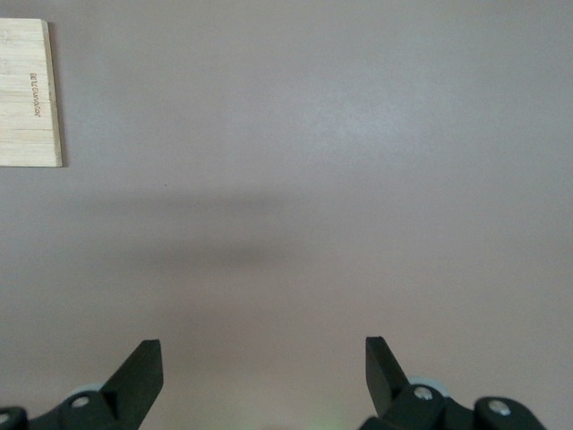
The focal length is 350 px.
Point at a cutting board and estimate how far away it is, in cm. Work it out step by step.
Pixel: (27, 94)
Endpoints: (30, 19), (30, 166)
Span in the image = 166 - 19 = 147 px
Real span: about 23.6 cm
Distance from the camera = focal length * real span / span in the image = 350 * 23.6 / 147 = 56.2 cm
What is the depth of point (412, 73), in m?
0.571
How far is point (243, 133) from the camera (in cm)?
59.7
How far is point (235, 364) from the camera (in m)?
0.679
